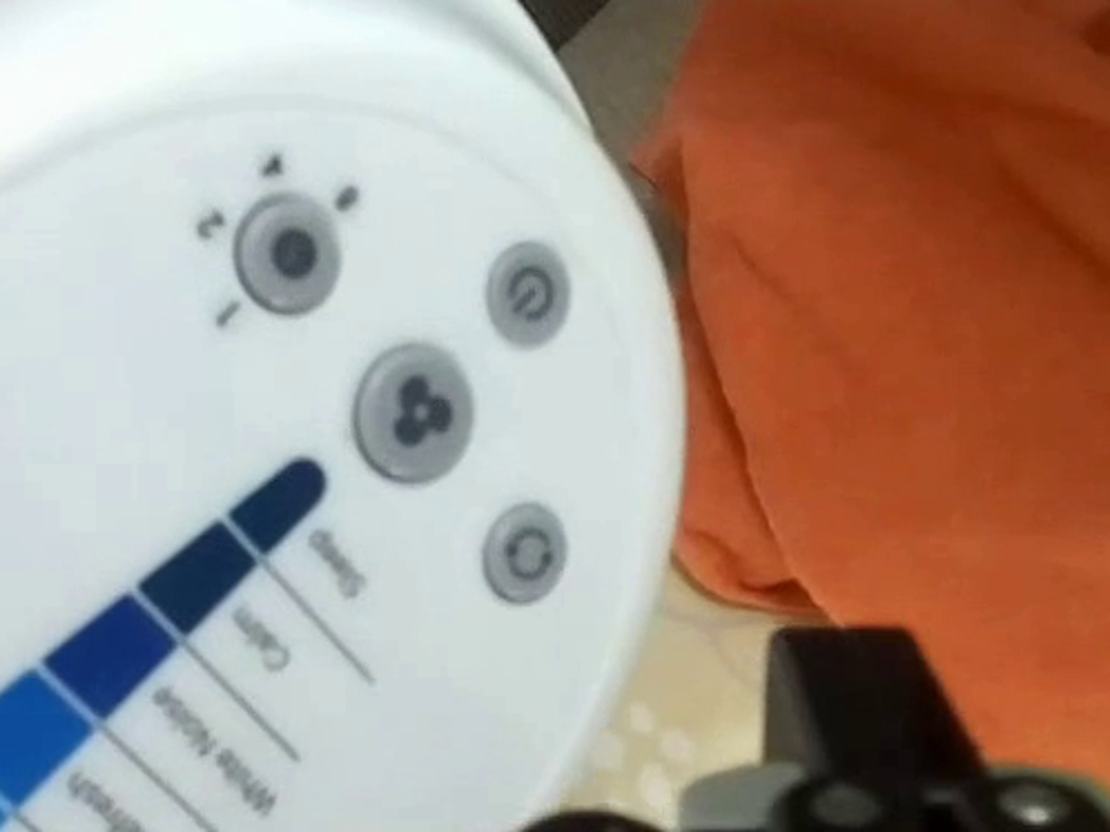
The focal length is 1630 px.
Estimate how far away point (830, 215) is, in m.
0.58
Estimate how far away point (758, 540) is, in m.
0.58
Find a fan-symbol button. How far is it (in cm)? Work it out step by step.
Position in the image: (417, 411)
Edges: (413, 344), (413, 482)
Size in the image = 482 - 344 = 138 px
Actual size: about 1.6 cm
Distance from the camera = focal length * actual size / size in the image = 1630 * 1.6 / 138 = 18.9 cm
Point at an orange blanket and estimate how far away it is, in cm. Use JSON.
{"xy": [1102, 351], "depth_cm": 52.3}
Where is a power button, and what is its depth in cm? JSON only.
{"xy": [529, 291], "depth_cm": 19.6}
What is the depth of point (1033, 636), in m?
0.54
